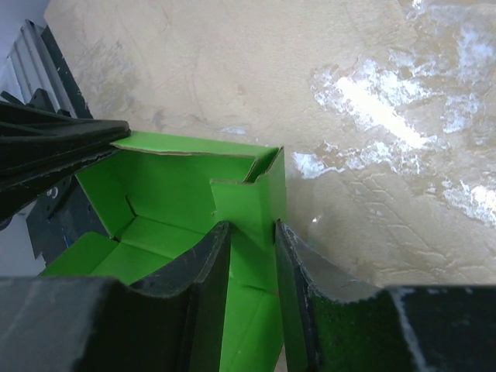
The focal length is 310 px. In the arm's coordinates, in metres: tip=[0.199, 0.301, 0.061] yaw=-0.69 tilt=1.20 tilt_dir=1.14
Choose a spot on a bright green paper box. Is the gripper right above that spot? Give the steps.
Bright green paper box: at (160, 193)
Where the gripper would land: (251, 227)
Gap right in the image ~ -0.075 m
Gap up in the image ~ 0.028 m
Image right, in the arm's axes = (cos(yaw), sin(yaw)) = (cos(-0.69), sin(-0.69)) = (0.771, -0.637)
Image up, in the arm's axes = (-sin(yaw), cos(yaw)) = (0.637, 0.771)
Move = gap right * image right + gap up * image up = -0.075 * (0.771, -0.637) + 0.028 * (0.637, 0.771) = (-0.040, 0.069) m
New position = tip + move = (0.199, 0.301) + (-0.040, 0.069) = (0.159, 0.370) m
Distance to move = sqrt((-0.040)**2 + 0.069**2) = 0.080 m
Lined up (within 0.02 m)? 0.080 >= 0.02, so no
